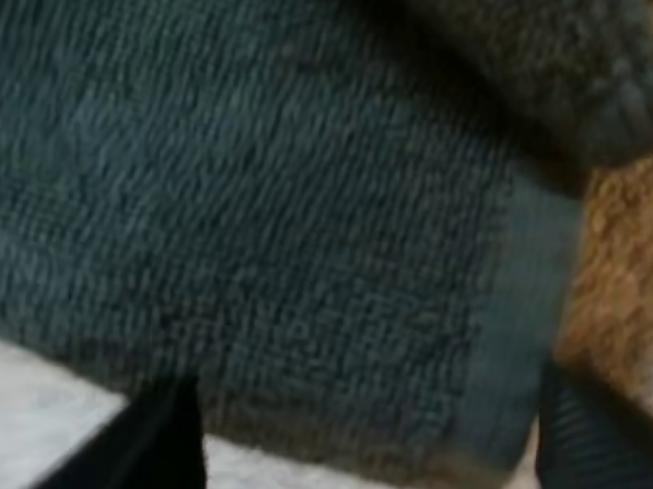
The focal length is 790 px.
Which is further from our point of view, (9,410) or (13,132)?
(9,410)

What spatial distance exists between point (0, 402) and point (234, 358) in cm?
7.6

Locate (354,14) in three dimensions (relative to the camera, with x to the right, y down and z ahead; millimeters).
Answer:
(4, -36, 125)

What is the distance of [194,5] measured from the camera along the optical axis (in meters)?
0.127

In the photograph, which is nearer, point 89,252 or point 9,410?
point 89,252

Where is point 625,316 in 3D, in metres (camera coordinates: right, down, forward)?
(0.056, 0.013, 0.149)

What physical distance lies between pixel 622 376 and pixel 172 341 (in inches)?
3.28

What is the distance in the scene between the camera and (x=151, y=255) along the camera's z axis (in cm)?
13.1

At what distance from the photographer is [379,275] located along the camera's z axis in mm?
130

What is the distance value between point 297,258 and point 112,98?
1.56 inches

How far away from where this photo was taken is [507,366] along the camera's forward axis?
0.131 meters

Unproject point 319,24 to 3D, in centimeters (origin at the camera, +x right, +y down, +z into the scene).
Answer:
(-0.1, -3.5, 12.6)

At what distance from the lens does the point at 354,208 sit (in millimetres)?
129

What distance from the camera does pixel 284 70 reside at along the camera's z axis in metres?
0.127

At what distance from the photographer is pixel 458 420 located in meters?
0.131

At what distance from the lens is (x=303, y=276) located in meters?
0.130

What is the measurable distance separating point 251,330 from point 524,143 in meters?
0.054

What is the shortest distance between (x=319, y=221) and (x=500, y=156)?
32 mm

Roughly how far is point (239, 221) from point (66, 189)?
0.094ft

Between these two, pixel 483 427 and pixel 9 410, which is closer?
pixel 483 427

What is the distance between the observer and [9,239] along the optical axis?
0.129 metres
